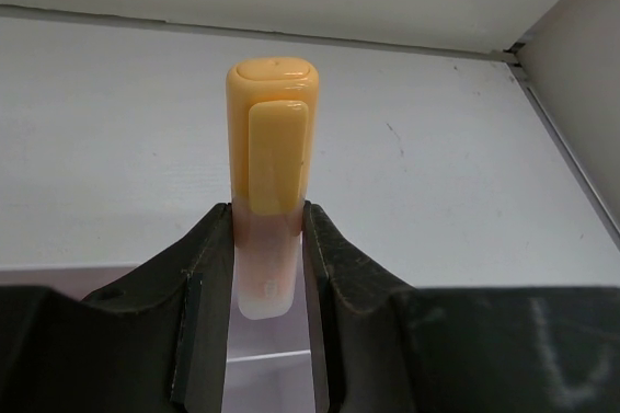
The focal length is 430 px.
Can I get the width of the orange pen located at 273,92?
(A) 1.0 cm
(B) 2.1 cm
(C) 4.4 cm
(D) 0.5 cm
B

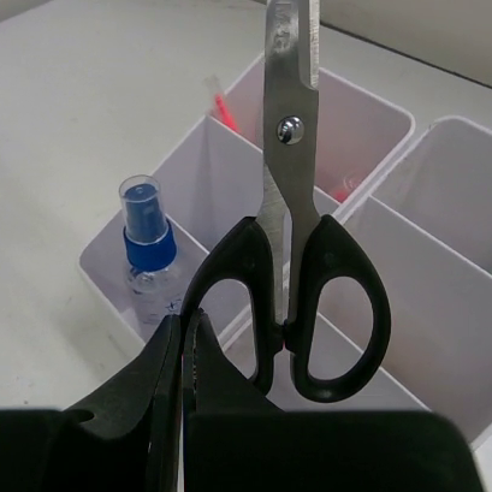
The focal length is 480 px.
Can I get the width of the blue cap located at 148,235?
1.7 cm

